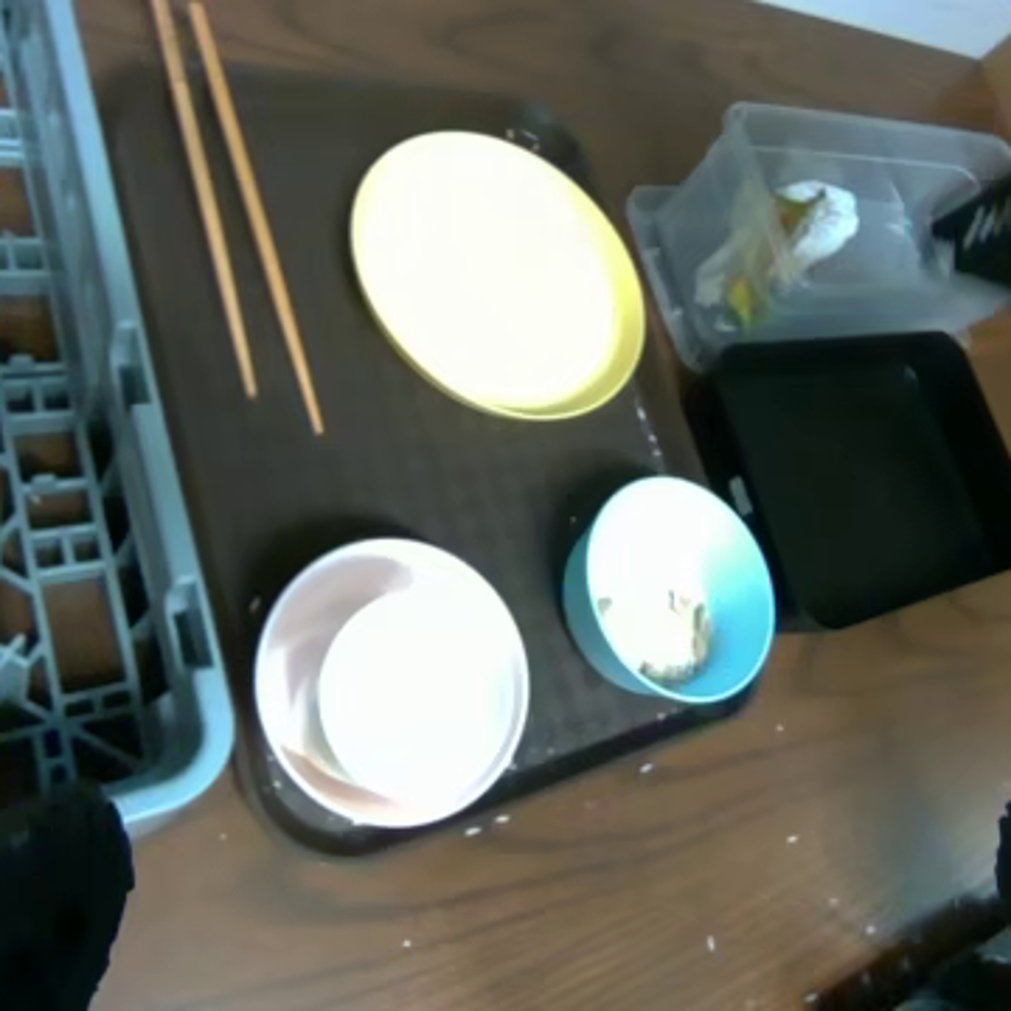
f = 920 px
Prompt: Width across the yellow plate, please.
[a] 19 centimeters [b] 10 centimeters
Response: [a]

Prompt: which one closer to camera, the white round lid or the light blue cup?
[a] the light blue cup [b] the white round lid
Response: [b]

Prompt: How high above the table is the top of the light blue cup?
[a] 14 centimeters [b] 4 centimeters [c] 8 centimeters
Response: [b]

